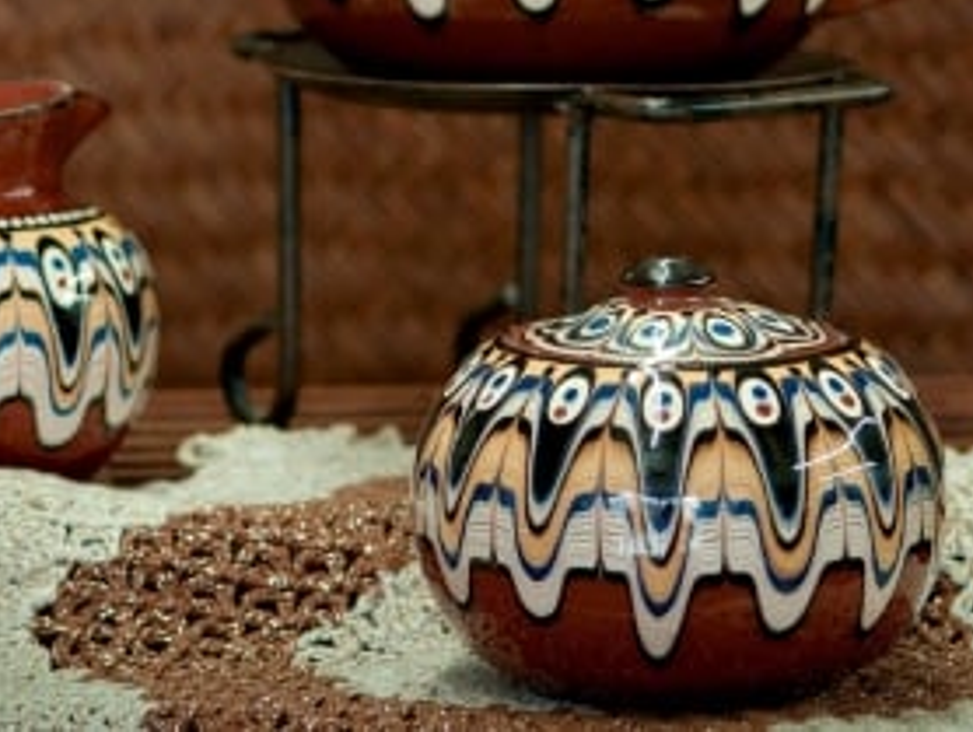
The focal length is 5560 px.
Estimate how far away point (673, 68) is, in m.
1.38
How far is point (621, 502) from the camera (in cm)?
120.9
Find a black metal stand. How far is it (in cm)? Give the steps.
Position in the image: (530, 110)
Endpoints: (278, 229), (887, 96)
Size in pixels = √((887 - 278)² + (229 - 96)²) = 623 px
Physical size ≈ 15.6 cm
Depth = focal length × physical size / size in pixels = 5560 × 15.6 / 623 = 139.2 cm
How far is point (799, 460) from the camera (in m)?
1.21
